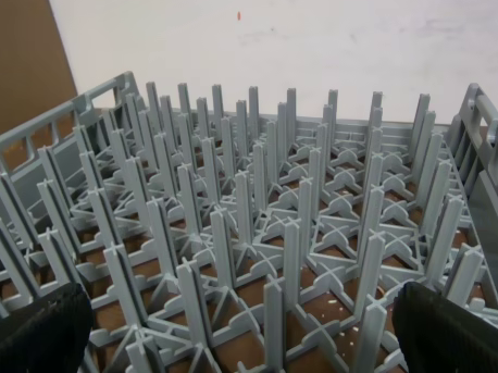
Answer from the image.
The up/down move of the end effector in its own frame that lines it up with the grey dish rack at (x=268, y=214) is 12.0 cm down.
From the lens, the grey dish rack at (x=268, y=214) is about 36.1 cm away.
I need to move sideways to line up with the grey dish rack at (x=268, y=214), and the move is 3.1 cm to the right.
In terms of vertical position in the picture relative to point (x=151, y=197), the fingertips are further down.
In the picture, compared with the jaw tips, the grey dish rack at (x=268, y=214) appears higher.
